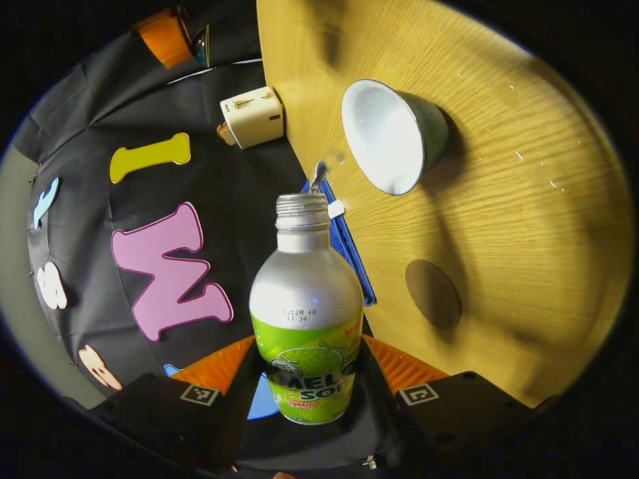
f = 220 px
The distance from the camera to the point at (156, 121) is 0.460 m.
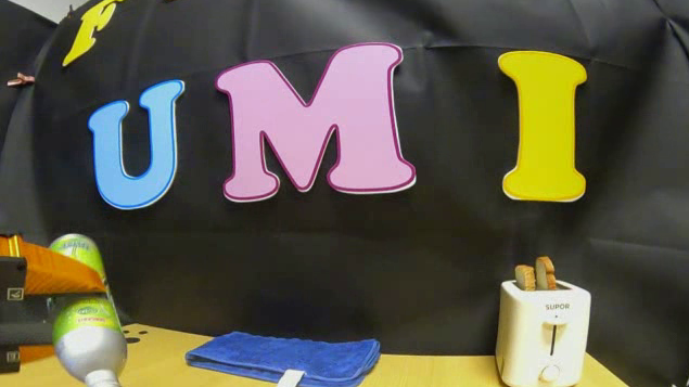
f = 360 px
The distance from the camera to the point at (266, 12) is 0.721 m.
